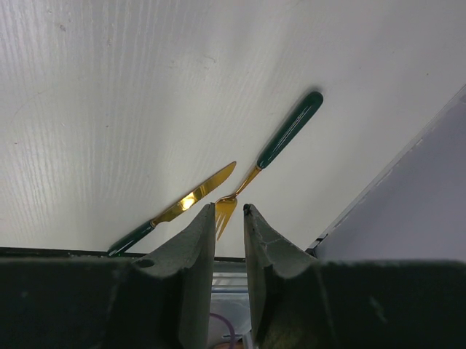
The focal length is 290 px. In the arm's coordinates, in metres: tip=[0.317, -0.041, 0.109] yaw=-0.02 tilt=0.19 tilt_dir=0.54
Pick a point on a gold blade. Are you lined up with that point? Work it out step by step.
Gold blade: pixel (201, 190)
Where the gripper would land: (209, 108)
Gap right in the image ≈ -0.012 m
Gap up in the image ≈ -0.092 m
Image right, in the arm's axes = (cos(yaw), sin(yaw)) = (cos(-0.02), sin(-0.02)) = (1.000, -0.020)
Image up, in the arm's axes = (-sin(yaw), cos(yaw)) = (0.020, 1.000)
Move = gap right × image right + gap up × image up = -0.012 × (1.000, -0.020) + (-0.092) × (0.020, 1.000) = (-0.014, -0.092) m
Goal = tip + move = (0.317, -0.041) + (-0.014, -0.092) = (0.303, -0.133) m
Distance to move = √((-0.014)² + (-0.092)²) = 0.093 m
Lined up (within 0.02 m)? 0.093 ≥ 0.02, so no
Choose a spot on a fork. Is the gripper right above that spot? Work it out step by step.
Fork: pixel (226, 205)
Where the gripper would land: (209, 108)
Gap right in the image ≈ 0.012 m
Gap up in the image ≈ -0.120 m
Image right, in the arm's axes = (cos(yaw), sin(yaw)) = (cos(-0.02), sin(-0.02)) = (1.000, -0.020)
Image up, in the arm's axes = (-sin(yaw), cos(yaw)) = (0.020, 1.000)
Move = gap right × image right + gap up × image up = 0.012 × (1.000, -0.020) + (-0.120) × (0.020, 1.000) = (0.010, -0.120) m
Goal = tip + move = (0.317, -0.041) + (0.010, -0.120) = (0.327, -0.161) m
Distance to move = √(0.010² + (-0.120)²) = 0.120 m
Lined up (within 0.02 m)? 0.120 ≥ 0.02, so no
